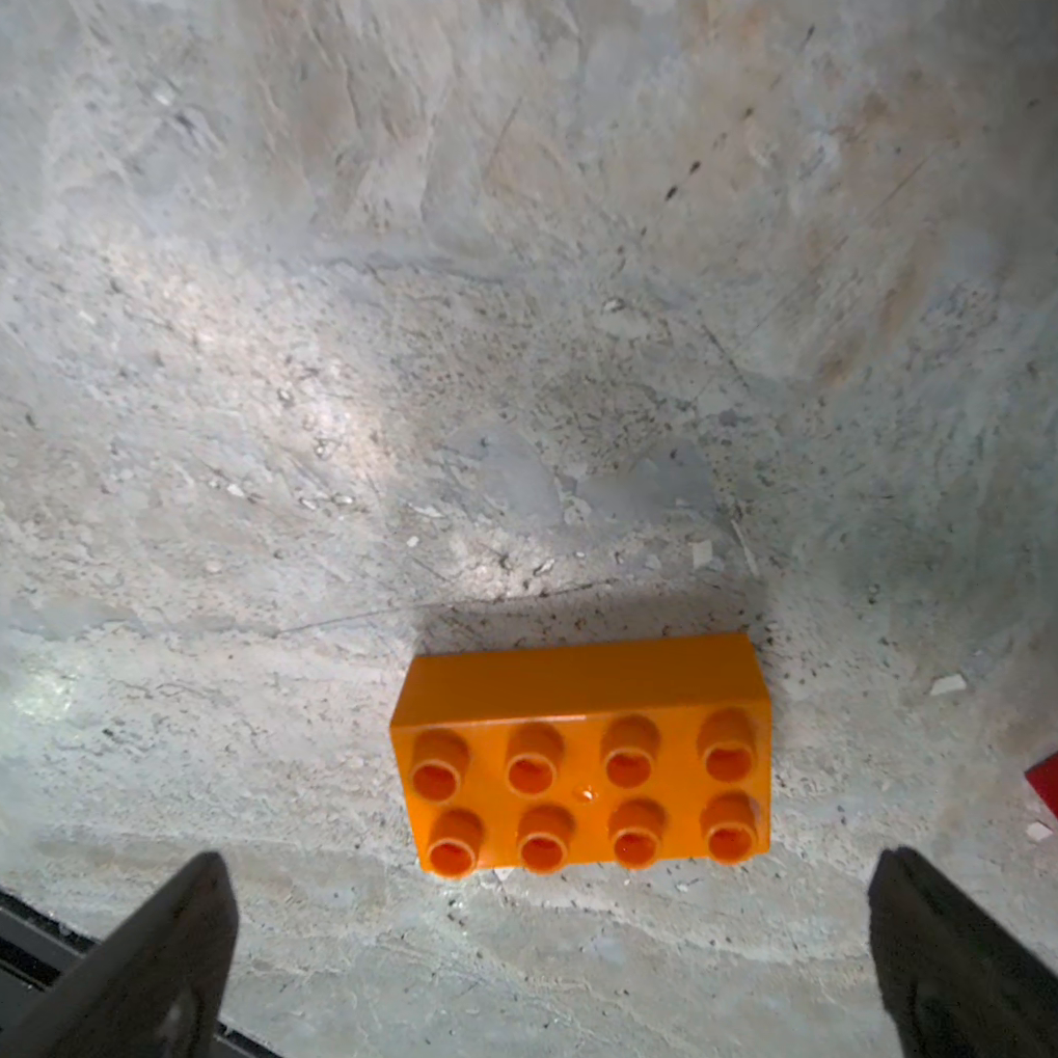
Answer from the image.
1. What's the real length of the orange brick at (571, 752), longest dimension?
6.2 cm
